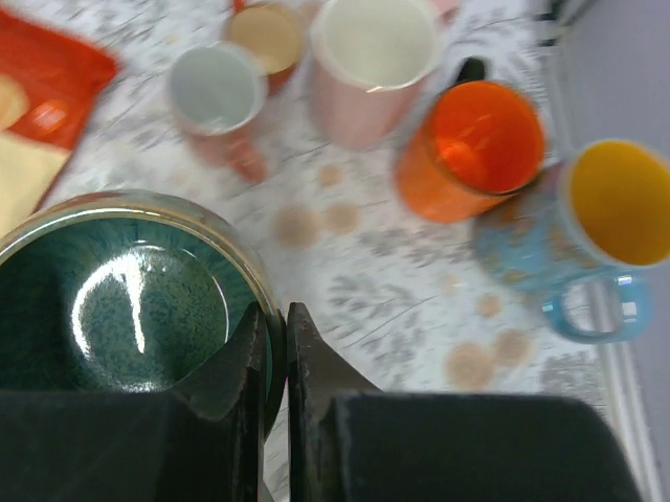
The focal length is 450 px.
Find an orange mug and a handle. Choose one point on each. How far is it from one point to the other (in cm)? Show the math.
Orange mug: pixel (470, 159), depth: about 39.2 cm
Handle: pixel (628, 288), depth: about 27.6 cm
Gap in the image plane: about 11.5 cm
Depth gap = 39.2 - 27.6 = 11.6 cm
Total distance = sqrt(gap in the image plane^2 + depth gap^2) = sqrt(11.5^2 + 11.6^2) = 16.3 cm
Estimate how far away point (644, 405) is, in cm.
36.8
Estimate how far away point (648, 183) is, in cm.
29.0
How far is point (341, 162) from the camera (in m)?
0.395
